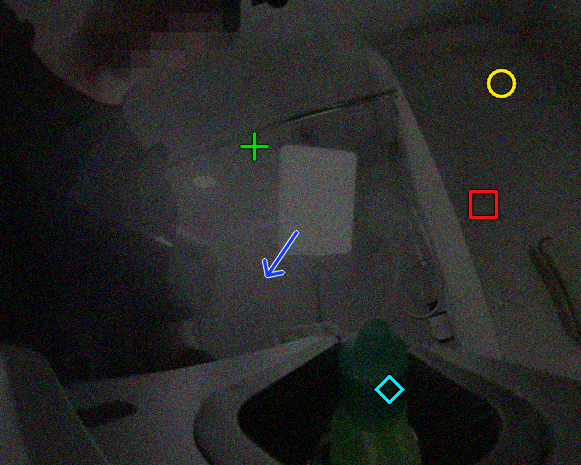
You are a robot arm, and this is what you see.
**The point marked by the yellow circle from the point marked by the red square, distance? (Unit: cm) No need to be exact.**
48 centimetres

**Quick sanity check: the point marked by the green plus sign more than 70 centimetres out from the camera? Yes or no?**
yes

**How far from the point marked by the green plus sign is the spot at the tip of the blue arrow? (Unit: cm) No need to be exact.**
Just about 75 centimetres.

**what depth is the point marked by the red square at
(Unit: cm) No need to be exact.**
It's 44 centimetres away.

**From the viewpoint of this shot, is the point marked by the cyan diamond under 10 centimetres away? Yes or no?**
yes

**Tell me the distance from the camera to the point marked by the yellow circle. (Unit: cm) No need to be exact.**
50 centimetres, roughly.

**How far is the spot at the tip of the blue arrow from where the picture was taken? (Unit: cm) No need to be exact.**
About 154 centimetres.

